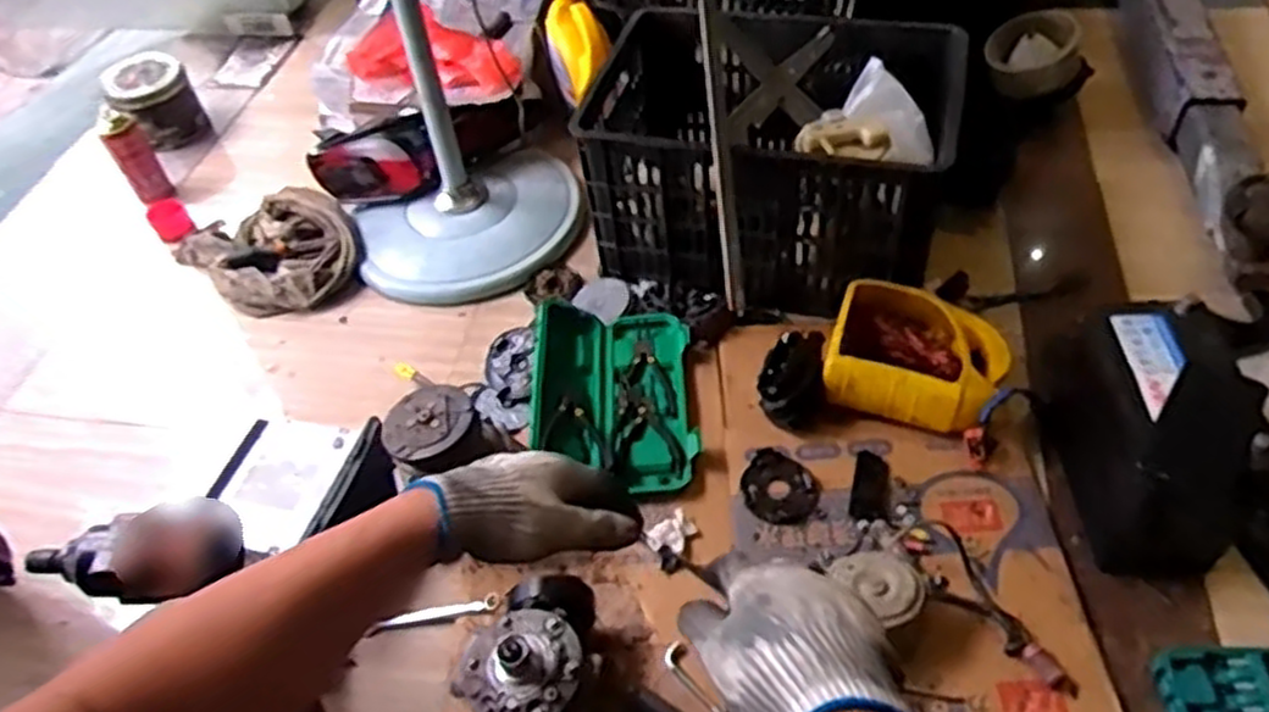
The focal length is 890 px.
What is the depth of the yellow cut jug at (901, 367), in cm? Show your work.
Edge pixels: (832, 328), (1006, 376)
Physical size ≈ 23.4 cm
Size in the image = √((1006 - 832)² + (376 - 328)²) = 180 px
Distance = focal length × physical size / size in the image = 890 × 23.4 / 180 = 115.7 cm
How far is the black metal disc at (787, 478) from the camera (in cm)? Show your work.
Edge pixels: (739, 486), (820, 486)
Physical size ≈ 10.1 cm
Size in the image = 820 - 739 = 81 px
Distance = focal length × physical size / size in the image = 890 × 10.1 / 81 = 111.0 cm
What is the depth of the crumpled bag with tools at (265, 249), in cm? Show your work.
Edge pixels: (215, 289), (353, 221)
Physical size ≈ 25.2 cm
Size in the image = √((353 - 215)² + (289 - 221)²) = 154 px
Distance = focal length × physical size / size in the image = 890 × 25.2 / 154 = 145.6 cm
